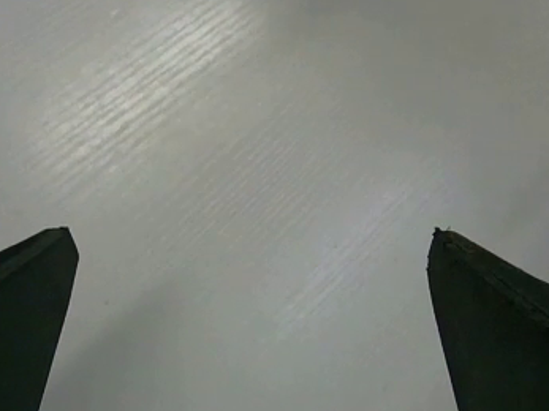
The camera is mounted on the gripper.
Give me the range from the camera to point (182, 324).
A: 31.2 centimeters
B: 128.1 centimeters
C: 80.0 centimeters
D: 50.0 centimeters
A
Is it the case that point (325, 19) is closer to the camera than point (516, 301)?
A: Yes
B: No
B
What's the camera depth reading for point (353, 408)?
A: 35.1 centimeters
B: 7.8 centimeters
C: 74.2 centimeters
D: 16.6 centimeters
A
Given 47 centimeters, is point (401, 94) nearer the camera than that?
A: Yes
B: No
A
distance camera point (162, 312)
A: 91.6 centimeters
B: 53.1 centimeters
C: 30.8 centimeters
C
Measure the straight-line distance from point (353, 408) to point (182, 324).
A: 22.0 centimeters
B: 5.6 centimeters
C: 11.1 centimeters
C
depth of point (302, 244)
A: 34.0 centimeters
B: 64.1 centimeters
A
